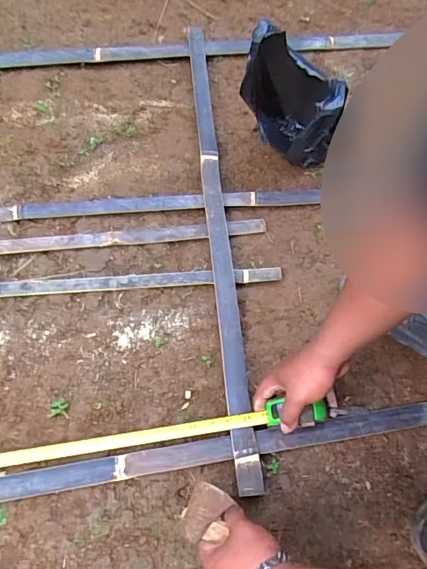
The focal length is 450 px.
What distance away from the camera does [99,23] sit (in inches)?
39.01

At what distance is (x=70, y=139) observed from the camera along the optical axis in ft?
2.846

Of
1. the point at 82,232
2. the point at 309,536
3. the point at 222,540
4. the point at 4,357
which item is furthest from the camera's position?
the point at 82,232

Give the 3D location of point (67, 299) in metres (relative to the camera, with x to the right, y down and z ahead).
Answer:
(-0.227, 0.023, 0.709)

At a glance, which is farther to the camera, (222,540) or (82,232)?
(82,232)

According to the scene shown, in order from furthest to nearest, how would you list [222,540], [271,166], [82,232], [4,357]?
[271,166] → [82,232] → [4,357] → [222,540]

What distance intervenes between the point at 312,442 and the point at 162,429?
21.2 cm

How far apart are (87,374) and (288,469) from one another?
1.050 feet

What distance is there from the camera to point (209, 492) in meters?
0.521

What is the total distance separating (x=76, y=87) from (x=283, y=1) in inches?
20.28

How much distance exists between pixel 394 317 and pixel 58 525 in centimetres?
49.1

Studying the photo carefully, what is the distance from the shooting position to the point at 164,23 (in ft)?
3.237

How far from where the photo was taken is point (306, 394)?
532 millimetres

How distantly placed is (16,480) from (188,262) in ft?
1.303

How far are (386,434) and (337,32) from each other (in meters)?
0.869

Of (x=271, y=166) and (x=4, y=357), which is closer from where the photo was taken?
(x=4, y=357)

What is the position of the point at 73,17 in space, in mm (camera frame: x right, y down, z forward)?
(-306, -585, 993)

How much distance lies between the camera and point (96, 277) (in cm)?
72.3

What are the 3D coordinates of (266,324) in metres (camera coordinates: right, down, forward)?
(0.085, 0.063, 0.706)

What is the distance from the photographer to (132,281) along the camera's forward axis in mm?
718

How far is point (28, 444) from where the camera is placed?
61.6cm

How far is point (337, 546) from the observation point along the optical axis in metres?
0.584

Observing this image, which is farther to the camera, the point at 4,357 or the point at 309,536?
the point at 4,357
